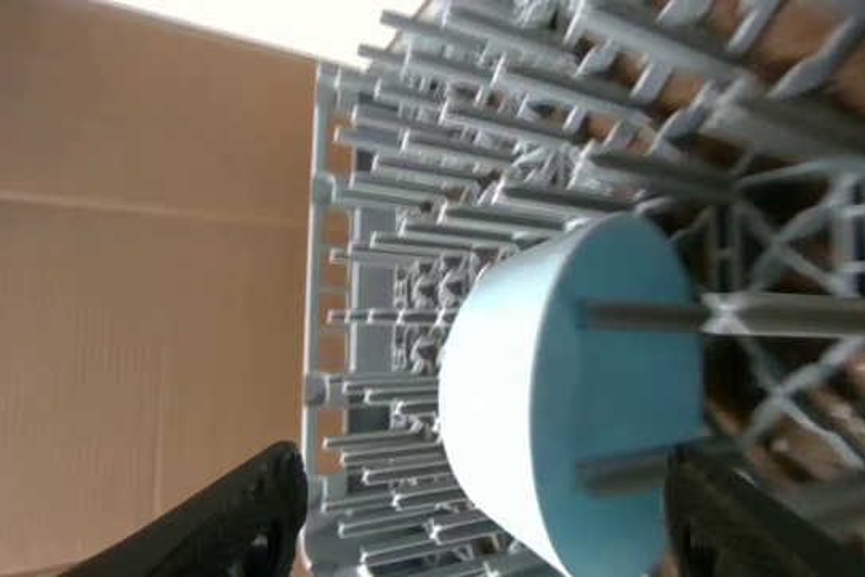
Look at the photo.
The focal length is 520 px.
Compute the distance from the fingertips to the light blue bowl at column 563, row 393. Give it in inches. A rough figure will do.
2 inches

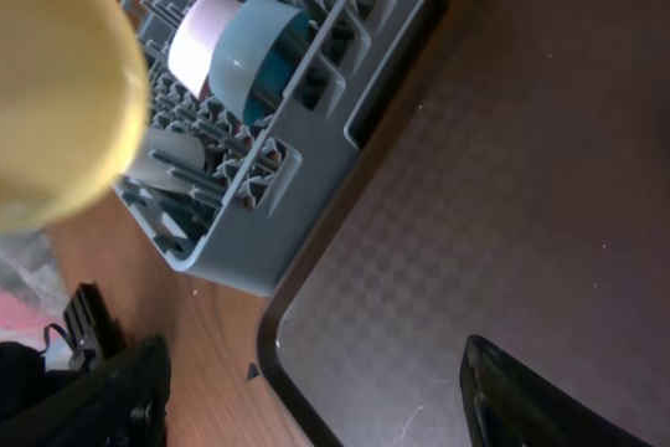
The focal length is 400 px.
Compute the distance from the fingertips to the yellow plate at column 34, row 78. Give it in inches. A rough figure will do.
10 inches

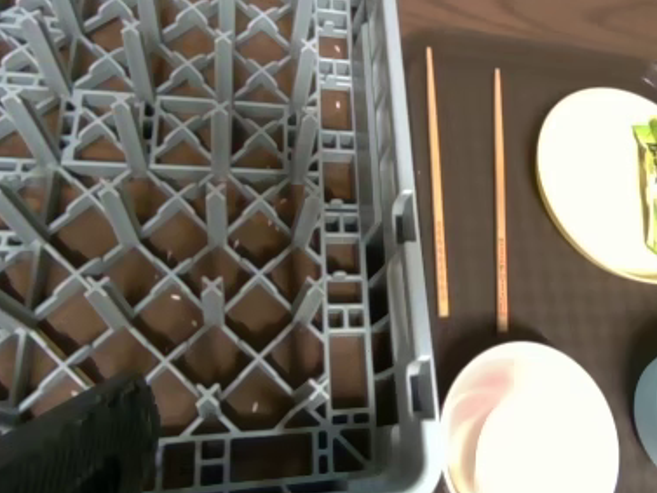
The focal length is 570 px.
Compute the distance from the fingertips to the dark brown serving tray at column 609, row 319. Give it in inches. A rough figure will do.
15 inches

